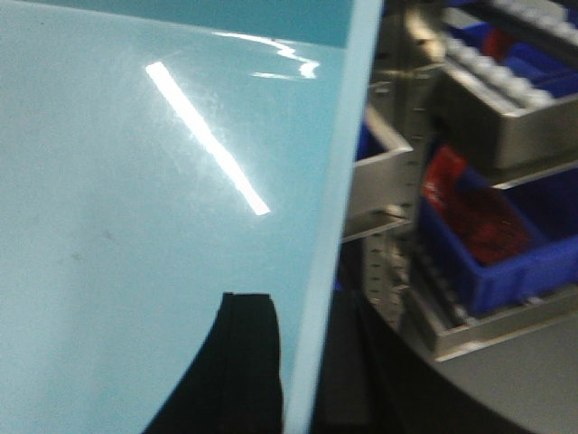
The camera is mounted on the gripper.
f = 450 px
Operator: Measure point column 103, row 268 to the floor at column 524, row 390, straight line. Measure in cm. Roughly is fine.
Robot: 105
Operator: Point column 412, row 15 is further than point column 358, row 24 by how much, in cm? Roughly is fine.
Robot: 33
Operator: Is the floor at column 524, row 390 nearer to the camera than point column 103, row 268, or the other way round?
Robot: point column 103, row 268
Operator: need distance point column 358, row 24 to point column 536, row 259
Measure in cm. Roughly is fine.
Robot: 80
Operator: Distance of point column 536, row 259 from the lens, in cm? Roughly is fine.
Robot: 81
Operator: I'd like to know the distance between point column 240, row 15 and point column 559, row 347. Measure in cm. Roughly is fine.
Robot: 101
